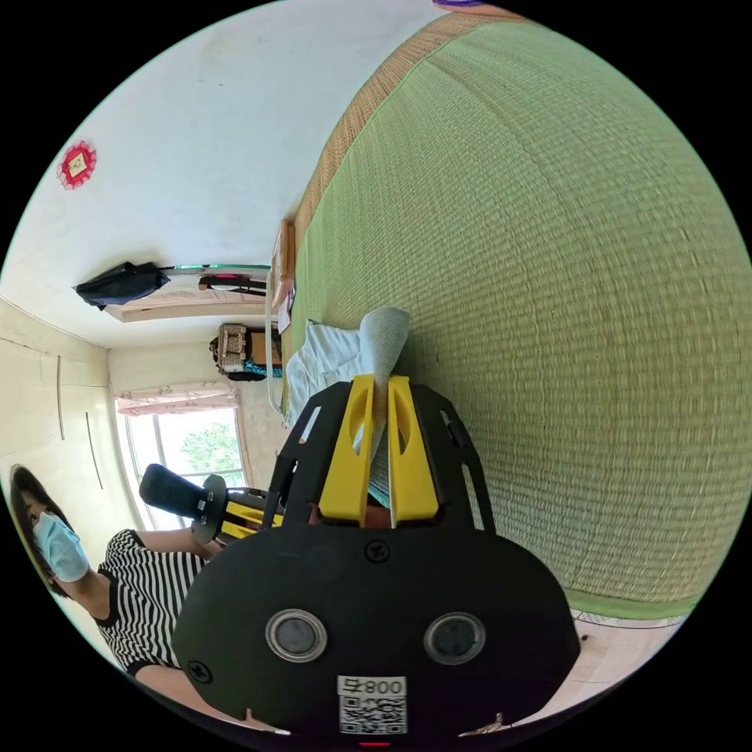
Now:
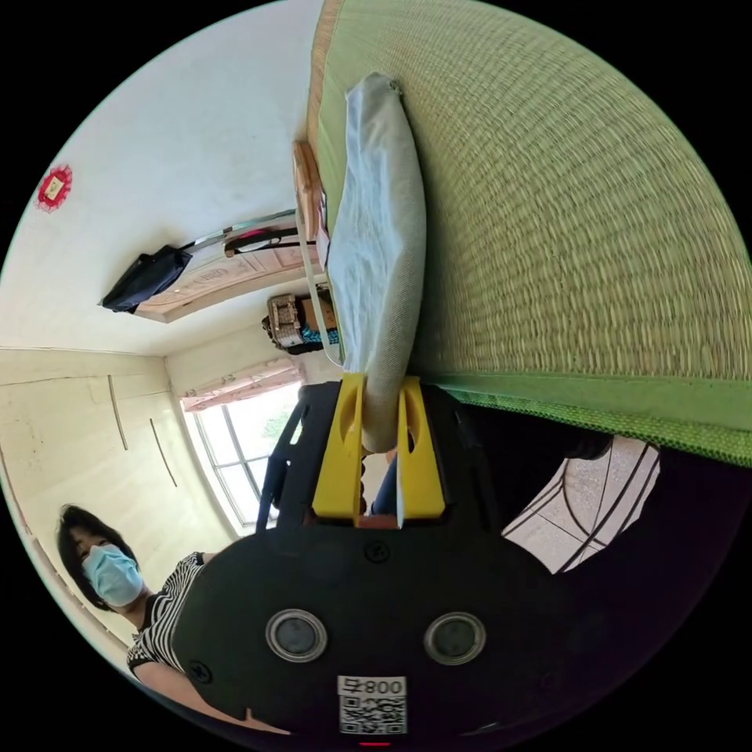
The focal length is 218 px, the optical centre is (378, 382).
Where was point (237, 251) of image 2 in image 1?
[210, 286]
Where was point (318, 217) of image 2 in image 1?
[285, 296]
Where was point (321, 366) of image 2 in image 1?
[256, 397]
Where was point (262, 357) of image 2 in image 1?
[201, 376]
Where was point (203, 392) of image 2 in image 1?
[138, 396]
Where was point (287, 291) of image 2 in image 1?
[241, 321]
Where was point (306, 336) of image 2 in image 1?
[248, 367]
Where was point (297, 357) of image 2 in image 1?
[235, 383]
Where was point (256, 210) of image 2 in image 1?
[236, 258]
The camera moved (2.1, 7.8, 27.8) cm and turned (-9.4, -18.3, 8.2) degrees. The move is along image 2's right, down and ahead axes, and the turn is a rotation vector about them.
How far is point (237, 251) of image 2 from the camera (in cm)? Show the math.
Same point in image 1: (210, 286)
Lens distortion: too large to triangulate
Depth ≈ 88.6 cm
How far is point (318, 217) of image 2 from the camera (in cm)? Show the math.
Same point in image 1: (285, 296)
Lens distortion: too large to triangulate
Depth ≈ 58.6 cm
